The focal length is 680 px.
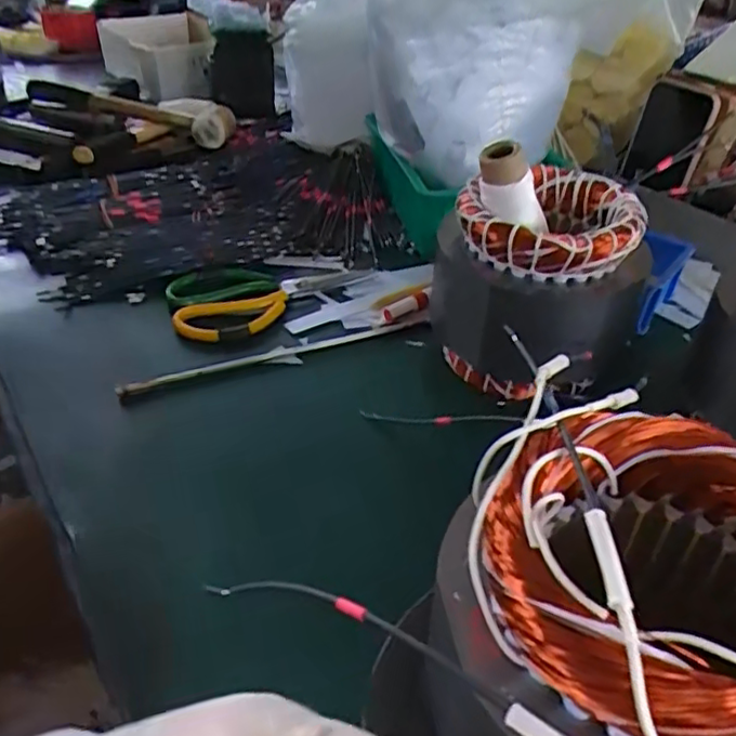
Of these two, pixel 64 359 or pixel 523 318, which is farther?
pixel 64 359

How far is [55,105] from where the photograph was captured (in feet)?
2.959

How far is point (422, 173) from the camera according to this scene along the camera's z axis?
2.204 ft

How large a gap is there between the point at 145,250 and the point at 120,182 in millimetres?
167

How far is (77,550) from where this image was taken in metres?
0.404

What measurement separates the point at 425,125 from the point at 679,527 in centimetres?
47.3

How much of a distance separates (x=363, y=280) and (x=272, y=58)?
0.489m

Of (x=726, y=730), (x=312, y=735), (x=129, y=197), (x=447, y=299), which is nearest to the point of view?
(x=726, y=730)

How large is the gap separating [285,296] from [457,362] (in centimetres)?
17.9

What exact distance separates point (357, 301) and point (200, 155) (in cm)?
33.6

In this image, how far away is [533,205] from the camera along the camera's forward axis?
0.477 metres

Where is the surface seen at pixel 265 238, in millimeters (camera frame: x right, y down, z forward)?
(-102, -129, 674)

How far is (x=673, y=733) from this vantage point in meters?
0.181

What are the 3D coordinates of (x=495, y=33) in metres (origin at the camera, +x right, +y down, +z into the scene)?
(0.125, -0.330, 0.667)

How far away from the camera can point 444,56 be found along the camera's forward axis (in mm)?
637

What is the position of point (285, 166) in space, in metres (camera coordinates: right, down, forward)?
(-0.096, -0.234, 0.783)

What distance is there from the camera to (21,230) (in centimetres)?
67.8

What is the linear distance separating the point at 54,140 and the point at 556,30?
1.947ft

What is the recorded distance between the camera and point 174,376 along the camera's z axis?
20.78 inches

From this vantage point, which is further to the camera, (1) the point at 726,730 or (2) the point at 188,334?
(2) the point at 188,334

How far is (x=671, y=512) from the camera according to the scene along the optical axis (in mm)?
278

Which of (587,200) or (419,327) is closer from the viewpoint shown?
(587,200)

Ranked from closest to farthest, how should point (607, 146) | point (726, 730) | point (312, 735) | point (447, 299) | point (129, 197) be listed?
point (726, 730) → point (312, 735) → point (447, 299) → point (129, 197) → point (607, 146)
